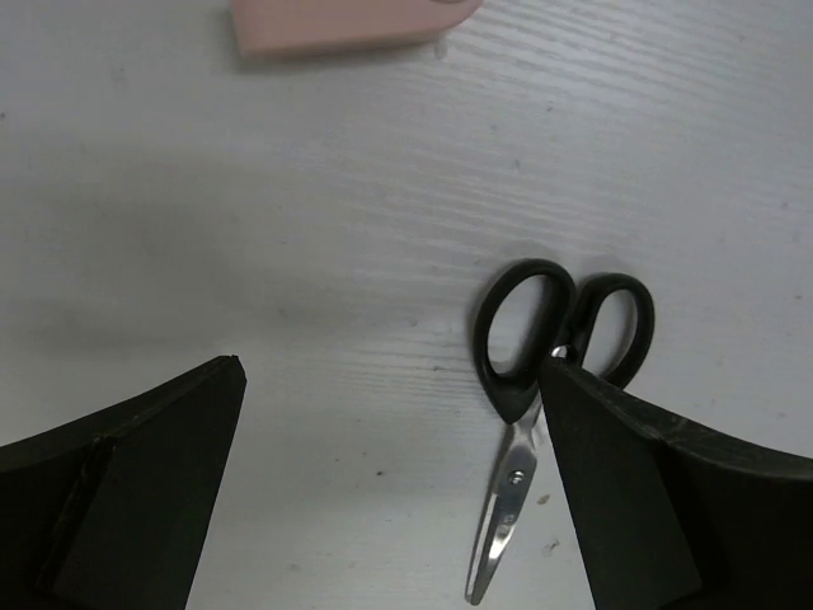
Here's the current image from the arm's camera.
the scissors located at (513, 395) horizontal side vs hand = Right.
